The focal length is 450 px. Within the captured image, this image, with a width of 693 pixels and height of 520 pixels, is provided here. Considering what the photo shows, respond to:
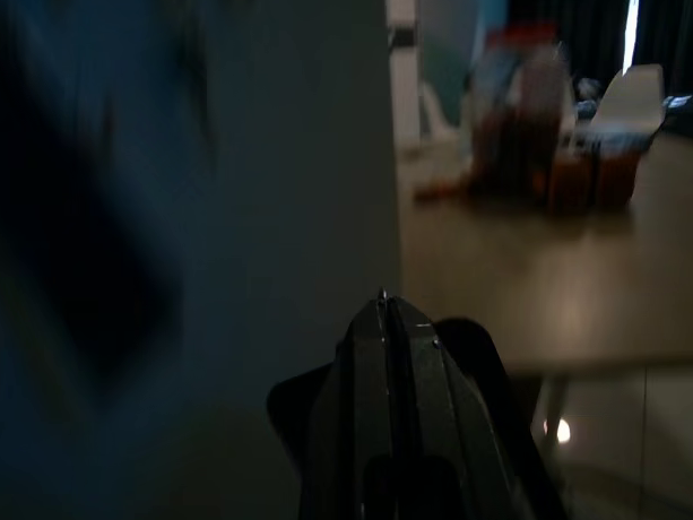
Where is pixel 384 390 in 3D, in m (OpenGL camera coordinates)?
(0.007, -0.022, -0.077)

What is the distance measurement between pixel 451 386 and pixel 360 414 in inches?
0.65

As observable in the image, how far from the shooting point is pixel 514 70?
0.705 meters

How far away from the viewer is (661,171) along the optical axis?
32.57 inches

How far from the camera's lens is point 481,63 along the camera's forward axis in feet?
2.394

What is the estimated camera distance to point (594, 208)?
67.8cm

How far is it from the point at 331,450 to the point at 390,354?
0.078 feet

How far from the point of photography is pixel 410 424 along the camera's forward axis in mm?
72

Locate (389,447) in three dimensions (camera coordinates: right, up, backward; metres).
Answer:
(0.007, -0.029, -0.069)

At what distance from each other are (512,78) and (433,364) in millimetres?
742

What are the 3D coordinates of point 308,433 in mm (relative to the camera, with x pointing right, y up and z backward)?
(-6, -28, -74)

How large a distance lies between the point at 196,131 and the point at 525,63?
2.182 feet

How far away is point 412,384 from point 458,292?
1.346ft

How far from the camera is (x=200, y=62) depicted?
0.185 m

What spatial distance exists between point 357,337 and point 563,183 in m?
0.666

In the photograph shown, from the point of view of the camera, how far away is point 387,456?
0.223 ft

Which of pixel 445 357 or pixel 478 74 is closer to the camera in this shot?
pixel 445 357

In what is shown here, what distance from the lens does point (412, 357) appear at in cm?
8.2

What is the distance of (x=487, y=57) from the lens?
2.368 feet
